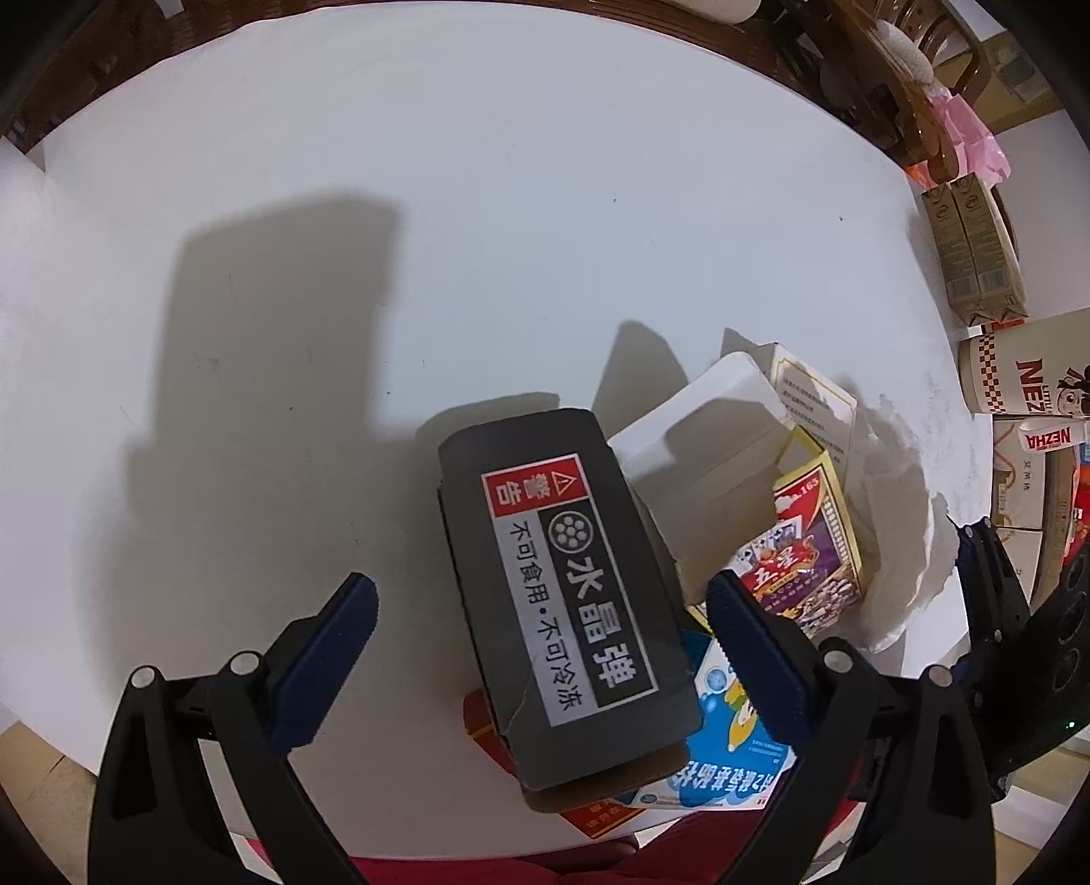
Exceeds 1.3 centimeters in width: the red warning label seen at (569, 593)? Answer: yes
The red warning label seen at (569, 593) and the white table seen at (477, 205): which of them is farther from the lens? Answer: the white table
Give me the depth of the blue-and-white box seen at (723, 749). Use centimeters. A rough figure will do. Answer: 11 centimeters
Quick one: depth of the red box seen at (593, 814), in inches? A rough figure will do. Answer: 5 inches
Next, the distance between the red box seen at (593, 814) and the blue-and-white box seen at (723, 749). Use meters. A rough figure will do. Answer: 0.06 meters
